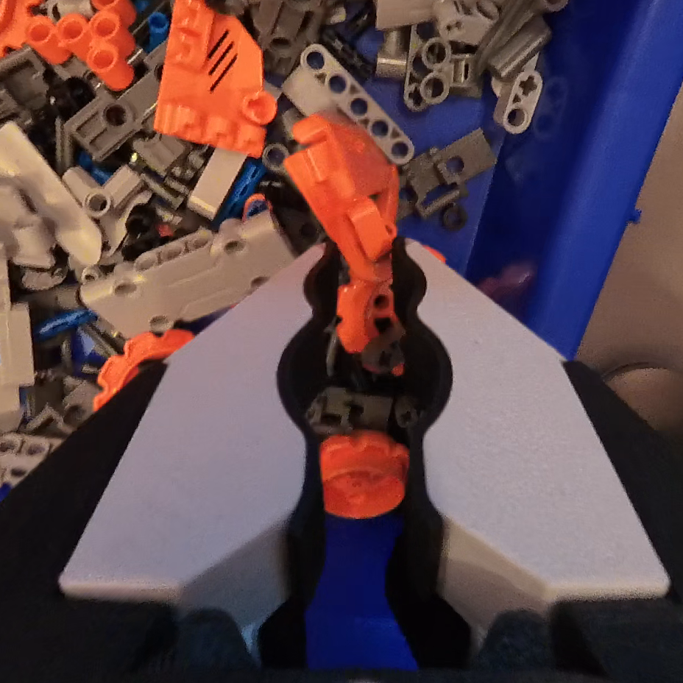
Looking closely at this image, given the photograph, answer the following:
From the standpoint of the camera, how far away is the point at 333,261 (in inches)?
4.86

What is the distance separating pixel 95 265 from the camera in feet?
0.562

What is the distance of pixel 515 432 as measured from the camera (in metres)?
0.082

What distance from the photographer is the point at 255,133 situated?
0.474ft

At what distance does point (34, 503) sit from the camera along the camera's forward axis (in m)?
0.076

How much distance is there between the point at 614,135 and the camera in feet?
0.393

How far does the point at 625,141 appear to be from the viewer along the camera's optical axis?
12.0 cm

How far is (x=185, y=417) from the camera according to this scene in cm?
8.6

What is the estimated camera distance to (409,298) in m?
0.120

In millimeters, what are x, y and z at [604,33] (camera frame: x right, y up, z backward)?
(57, 67, -120)
